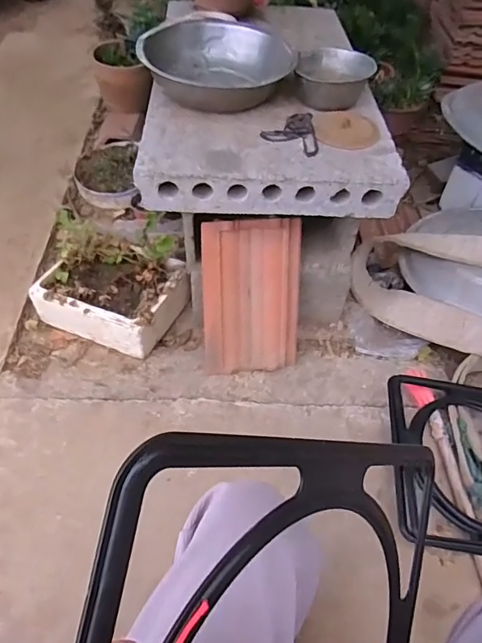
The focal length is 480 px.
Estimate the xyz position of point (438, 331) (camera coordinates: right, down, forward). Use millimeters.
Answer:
(472, 24, 1134)

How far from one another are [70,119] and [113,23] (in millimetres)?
378

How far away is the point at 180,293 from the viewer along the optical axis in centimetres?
114.9

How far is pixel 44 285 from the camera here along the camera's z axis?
1095 millimetres

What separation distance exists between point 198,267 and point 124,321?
0.198m

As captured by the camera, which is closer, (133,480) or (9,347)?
(133,480)

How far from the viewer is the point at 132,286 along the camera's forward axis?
1103 mm

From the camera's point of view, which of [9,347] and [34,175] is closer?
[9,347]

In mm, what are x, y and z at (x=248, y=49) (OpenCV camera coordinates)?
(17, -610, 1069)

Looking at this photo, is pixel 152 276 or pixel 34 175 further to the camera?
pixel 34 175

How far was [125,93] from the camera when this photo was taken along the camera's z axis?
66.37 inches

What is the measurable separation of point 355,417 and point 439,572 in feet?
1.029

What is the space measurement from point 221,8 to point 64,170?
712 millimetres

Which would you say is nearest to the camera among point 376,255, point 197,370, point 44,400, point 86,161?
point 44,400

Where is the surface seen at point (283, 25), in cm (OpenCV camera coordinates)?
(11.8, -82.9, 133.5)

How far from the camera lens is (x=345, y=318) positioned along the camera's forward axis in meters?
1.217

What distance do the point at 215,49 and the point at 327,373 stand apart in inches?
30.99

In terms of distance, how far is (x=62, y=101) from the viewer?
6.193ft

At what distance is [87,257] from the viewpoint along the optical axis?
1.157 meters

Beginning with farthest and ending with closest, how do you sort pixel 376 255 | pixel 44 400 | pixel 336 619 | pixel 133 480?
1. pixel 376 255
2. pixel 44 400
3. pixel 336 619
4. pixel 133 480

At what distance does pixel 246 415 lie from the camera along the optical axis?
99.2 cm

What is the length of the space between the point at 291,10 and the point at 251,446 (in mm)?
1553

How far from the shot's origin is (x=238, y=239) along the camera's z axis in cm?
97.1
